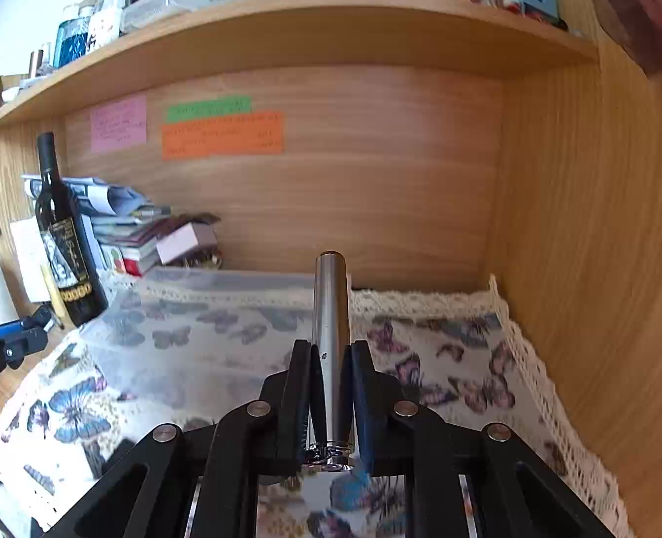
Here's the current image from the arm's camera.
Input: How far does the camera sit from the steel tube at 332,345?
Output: It's about 11.3cm away.
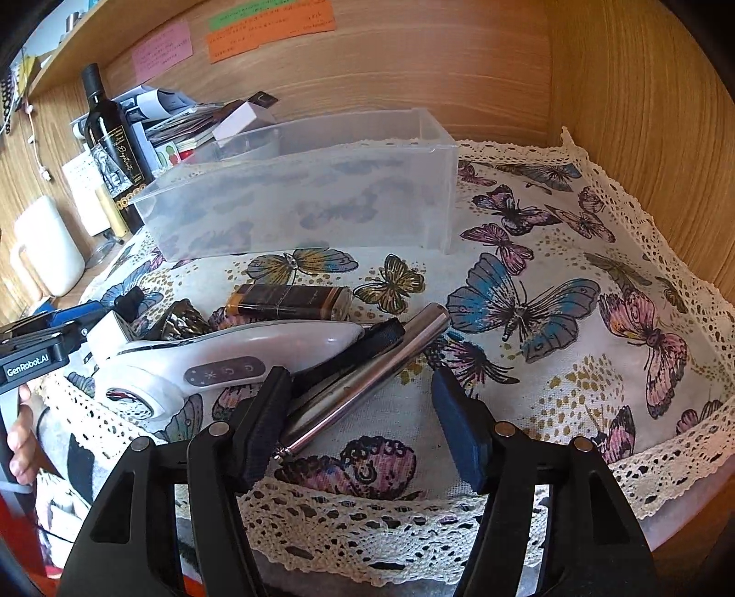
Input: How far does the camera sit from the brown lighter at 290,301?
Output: It's about 14.5cm away.
